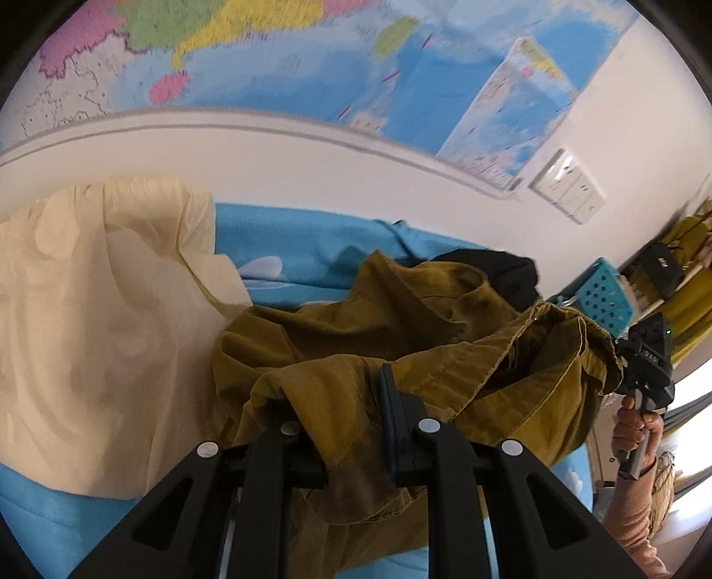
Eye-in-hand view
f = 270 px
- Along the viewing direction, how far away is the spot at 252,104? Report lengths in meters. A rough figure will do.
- Roughly 0.18 meters from the viewpoint.
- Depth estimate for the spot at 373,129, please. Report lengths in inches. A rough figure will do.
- Looks like 9 inches.
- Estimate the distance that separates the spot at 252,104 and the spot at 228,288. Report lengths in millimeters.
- Roughly 161 millimeters.
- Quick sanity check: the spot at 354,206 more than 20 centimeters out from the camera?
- yep
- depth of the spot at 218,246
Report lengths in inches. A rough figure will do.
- Roughly 11 inches.
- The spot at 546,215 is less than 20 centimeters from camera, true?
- nope
